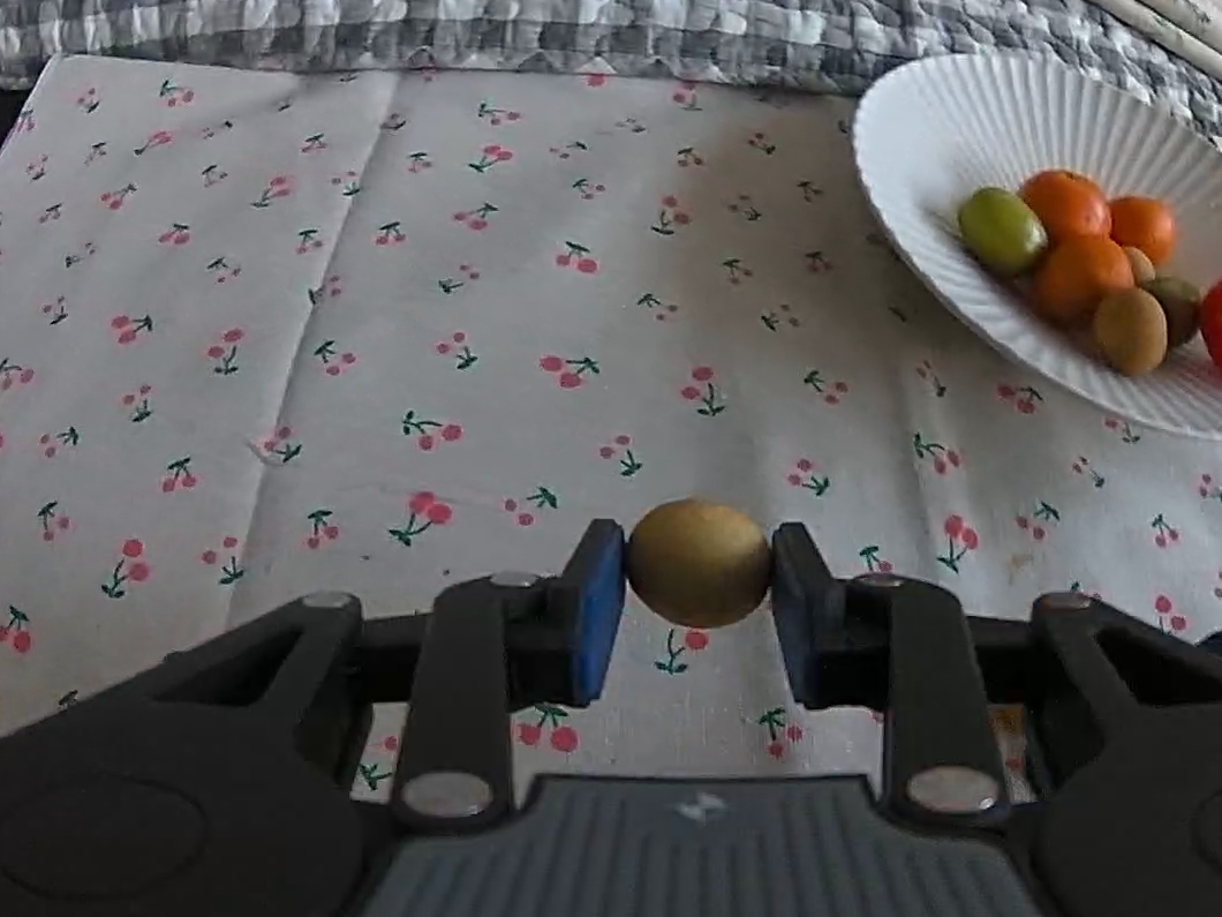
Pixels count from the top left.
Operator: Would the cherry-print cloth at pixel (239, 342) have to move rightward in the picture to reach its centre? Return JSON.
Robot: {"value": "yes"}
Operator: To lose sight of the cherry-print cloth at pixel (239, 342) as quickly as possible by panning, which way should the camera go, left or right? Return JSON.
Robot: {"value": "right"}
